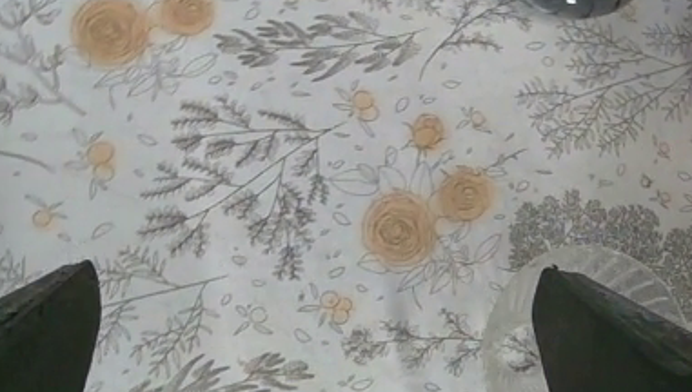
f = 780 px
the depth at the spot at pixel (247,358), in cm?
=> 38.6 cm.
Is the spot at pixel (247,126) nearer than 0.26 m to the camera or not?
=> Nope.
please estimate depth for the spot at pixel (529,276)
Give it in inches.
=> 16.5 in.
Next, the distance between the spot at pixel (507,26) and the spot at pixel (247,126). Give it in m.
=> 0.158 m.
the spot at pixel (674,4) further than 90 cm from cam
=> Nope.
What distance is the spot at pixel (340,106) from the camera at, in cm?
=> 41.6 cm.
